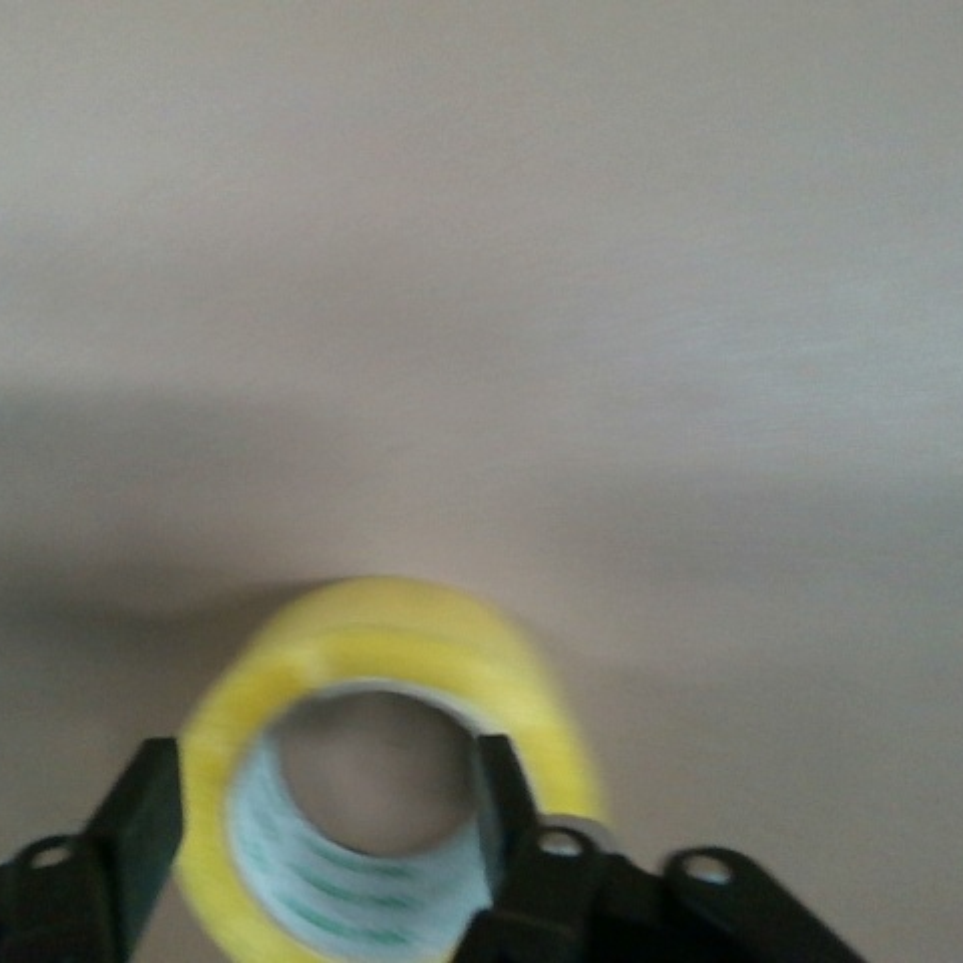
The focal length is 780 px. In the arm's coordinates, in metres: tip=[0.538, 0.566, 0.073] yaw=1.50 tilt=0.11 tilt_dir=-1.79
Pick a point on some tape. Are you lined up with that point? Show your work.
Tape: pixel (279, 893)
Where the gripper would land: (371, 649)
Gap right in the image: about -0.021 m
Gap up in the image: about -0.057 m
Image right, in the arm's axes = (cos(yaw), sin(yaw)) = (cos(1.50), sin(1.50)) = (0.071, 0.997)
Image up, in the arm's axes = (-sin(yaw), cos(yaw)) = (-0.997, 0.071)
Move = gap right * image right + gap up * image up = -0.021 * (0.071, 0.997) + (-0.057) * (-0.997, 0.071) = (0.055, -0.025) m
Target = tip + move = (0.538, 0.566) + (0.055, -0.025) = (0.593, 0.541) m
Length of the move = sqrt(0.055^2 + (-0.025)^2) = 0.060 m
Lined up (within 0.02 m)? 0.060 >= 0.02, so no
